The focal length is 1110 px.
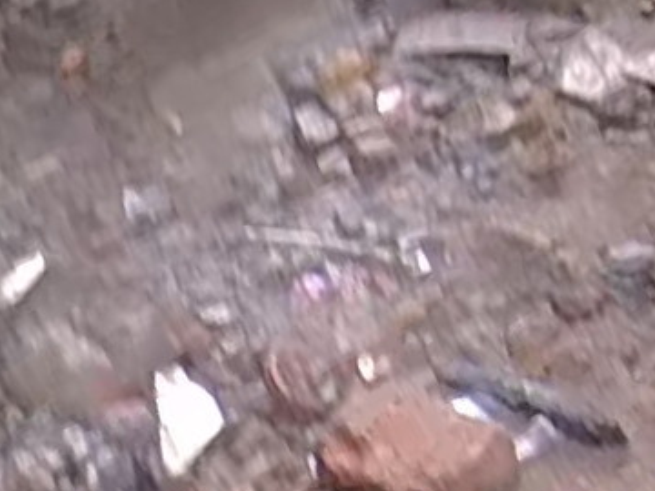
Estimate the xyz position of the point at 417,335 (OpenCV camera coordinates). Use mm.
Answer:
(91, 91, 1120)

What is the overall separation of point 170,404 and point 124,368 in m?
0.086

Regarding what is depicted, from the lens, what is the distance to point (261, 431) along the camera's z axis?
3.428 feet

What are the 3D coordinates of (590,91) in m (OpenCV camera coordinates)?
(0.345, -0.202, 1.453)

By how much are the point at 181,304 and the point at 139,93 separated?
1.371ft

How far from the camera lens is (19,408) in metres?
1.151

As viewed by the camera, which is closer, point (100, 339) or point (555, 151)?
point (100, 339)

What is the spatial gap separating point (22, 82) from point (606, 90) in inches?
30.55

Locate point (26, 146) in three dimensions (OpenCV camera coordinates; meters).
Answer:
(-0.371, -0.119, 1.451)

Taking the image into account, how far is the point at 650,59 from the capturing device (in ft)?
4.804

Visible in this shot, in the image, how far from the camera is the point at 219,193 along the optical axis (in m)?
1.365

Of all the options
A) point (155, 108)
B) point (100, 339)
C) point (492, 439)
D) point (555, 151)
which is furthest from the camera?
point (155, 108)

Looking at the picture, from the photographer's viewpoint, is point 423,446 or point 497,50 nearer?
point 423,446

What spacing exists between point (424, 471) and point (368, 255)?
365mm

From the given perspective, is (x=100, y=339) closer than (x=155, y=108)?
Yes

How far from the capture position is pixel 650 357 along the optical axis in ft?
3.493

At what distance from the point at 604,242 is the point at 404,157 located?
0.299m

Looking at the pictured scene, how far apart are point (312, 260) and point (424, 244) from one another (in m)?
0.127

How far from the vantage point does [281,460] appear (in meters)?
1.011

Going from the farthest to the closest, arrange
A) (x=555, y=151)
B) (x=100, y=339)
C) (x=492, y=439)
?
(x=555, y=151) > (x=100, y=339) > (x=492, y=439)

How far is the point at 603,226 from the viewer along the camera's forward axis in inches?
49.07

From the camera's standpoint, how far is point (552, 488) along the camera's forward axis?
3.088 ft

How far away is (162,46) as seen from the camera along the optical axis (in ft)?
5.276
